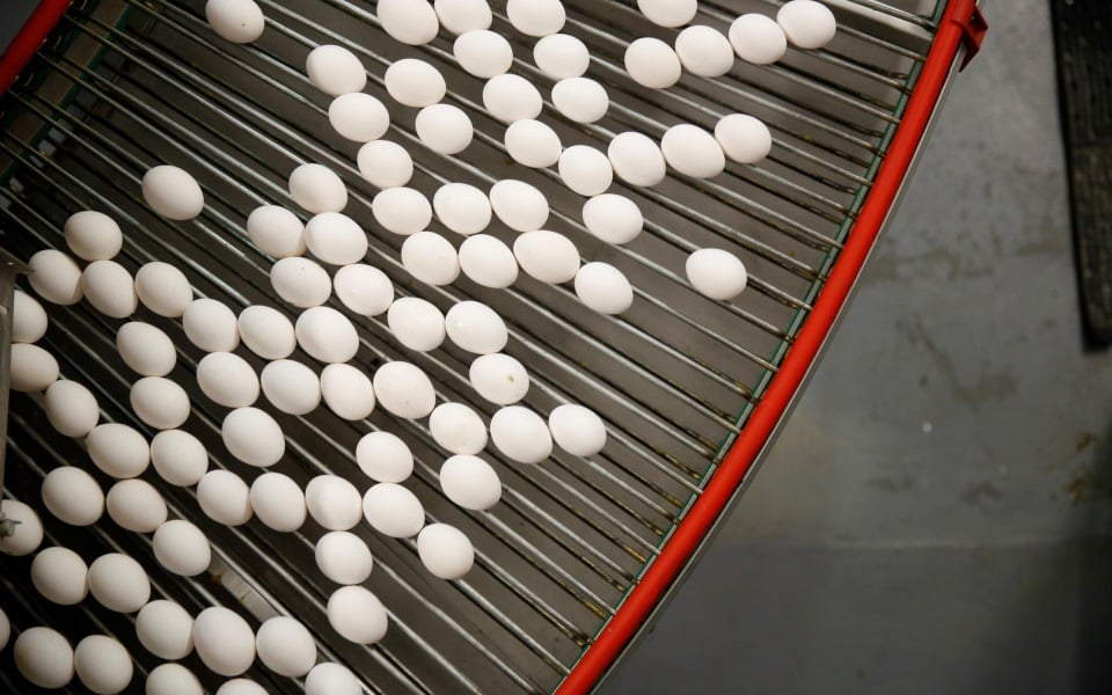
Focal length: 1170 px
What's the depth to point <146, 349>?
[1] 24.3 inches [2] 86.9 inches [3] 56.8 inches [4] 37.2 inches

[4] 37.2 inches

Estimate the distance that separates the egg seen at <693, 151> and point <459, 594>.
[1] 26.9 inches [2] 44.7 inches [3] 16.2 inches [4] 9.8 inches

[3] 16.2 inches

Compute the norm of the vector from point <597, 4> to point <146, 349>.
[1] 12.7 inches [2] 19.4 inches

[2] 19.4 inches

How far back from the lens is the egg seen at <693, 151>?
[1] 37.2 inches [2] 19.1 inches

[1] 37.2 inches

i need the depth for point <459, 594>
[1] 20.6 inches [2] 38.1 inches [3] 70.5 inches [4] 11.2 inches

[2] 38.1 inches

